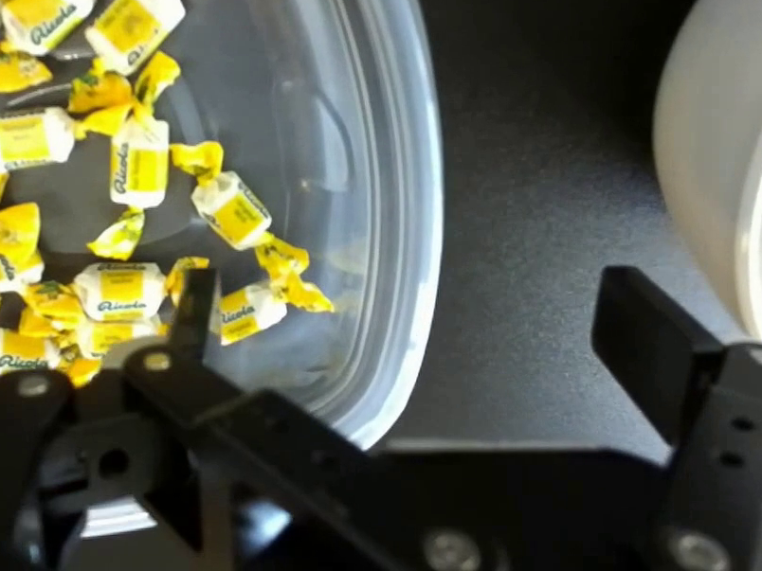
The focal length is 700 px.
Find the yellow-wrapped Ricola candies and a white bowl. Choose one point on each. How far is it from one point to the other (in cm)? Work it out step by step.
Yellow-wrapped Ricola candies: at (24, 137), depth ≈ 18.5 cm
White bowl: at (724, 107), depth ≈ 16.4 cm
Gap in the image plane ≈ 17.2 cm
Depth gap = 18.5 − 16.4 = 2.1 cm
Total distance = √(gap in the image plane² + depth gap²) = √(17.2² + 2.1²) = 17.3 cm
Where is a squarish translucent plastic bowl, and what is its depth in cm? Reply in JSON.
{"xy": [410, 165], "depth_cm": 16.8}
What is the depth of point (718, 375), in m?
0.114
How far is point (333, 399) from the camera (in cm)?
20.1
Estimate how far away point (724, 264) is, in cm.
16.6
